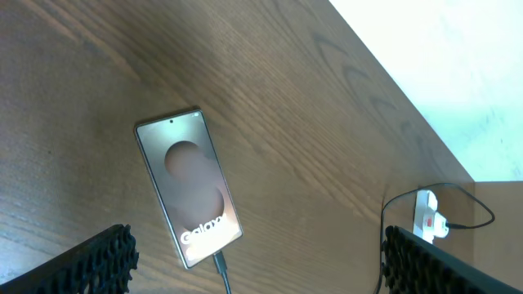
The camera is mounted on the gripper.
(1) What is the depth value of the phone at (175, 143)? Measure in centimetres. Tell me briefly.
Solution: Looks like 28.7 centimeters.
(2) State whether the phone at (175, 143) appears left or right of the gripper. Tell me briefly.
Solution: Should be left.
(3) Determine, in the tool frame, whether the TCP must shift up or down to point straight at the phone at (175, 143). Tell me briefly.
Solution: Go down.
